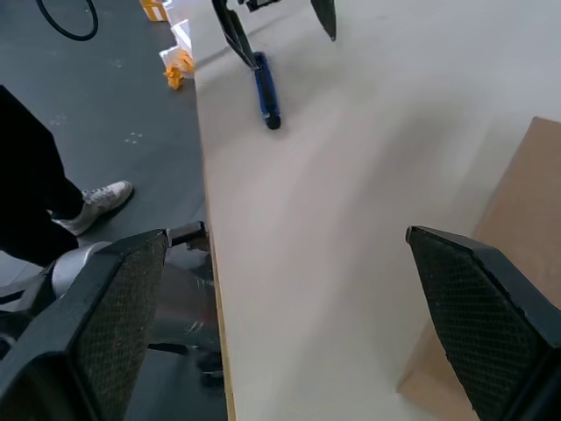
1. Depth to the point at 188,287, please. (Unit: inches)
About 16.5 inches.
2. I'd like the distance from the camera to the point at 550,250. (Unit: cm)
About 14.1 centimetres.
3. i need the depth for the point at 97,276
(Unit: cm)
About 6.7 centimetres.
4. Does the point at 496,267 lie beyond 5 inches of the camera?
Nope.
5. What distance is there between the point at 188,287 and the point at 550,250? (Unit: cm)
About 36.2 centimetres.
